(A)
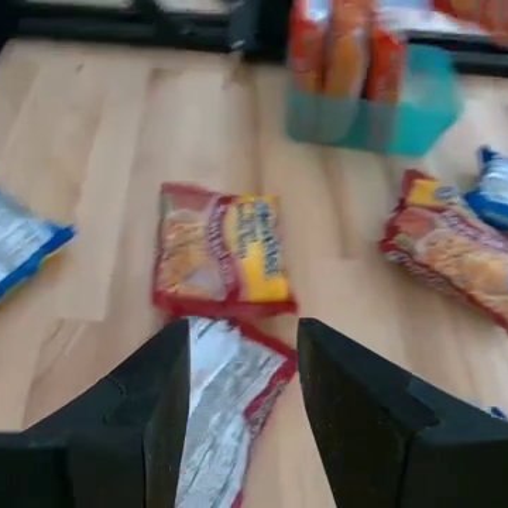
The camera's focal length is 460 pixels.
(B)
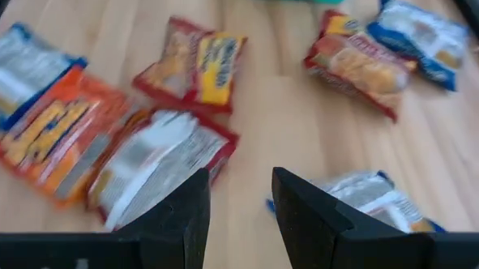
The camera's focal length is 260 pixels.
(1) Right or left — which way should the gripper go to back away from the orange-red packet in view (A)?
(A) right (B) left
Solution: (B)
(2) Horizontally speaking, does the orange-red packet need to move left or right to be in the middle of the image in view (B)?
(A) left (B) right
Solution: (B)
